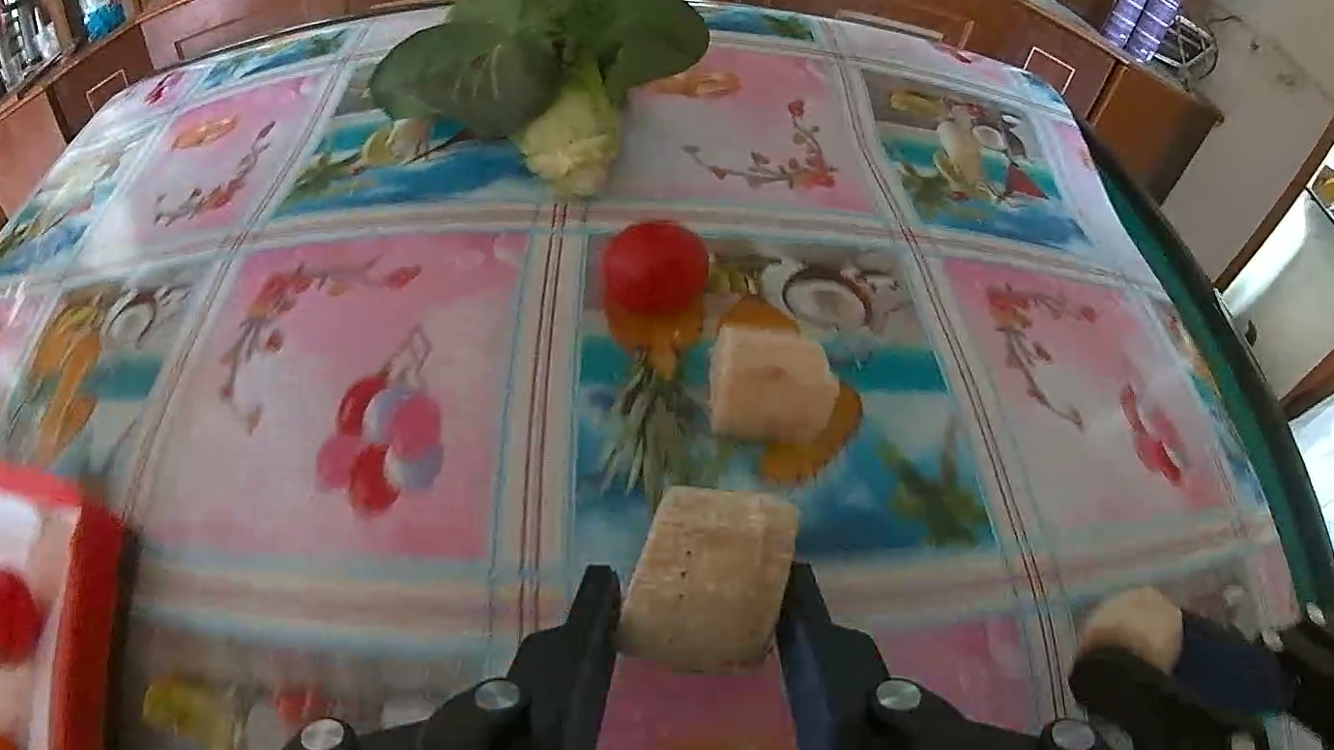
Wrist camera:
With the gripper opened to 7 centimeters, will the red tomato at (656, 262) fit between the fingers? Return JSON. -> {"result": true}
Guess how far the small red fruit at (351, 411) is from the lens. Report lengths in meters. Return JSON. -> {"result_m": 0.156}
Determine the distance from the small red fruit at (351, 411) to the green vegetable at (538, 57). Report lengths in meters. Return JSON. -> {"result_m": 0.140}
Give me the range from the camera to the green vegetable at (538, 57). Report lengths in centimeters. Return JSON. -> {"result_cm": 18.1}
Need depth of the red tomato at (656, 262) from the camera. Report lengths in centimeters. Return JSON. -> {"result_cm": 17.1}
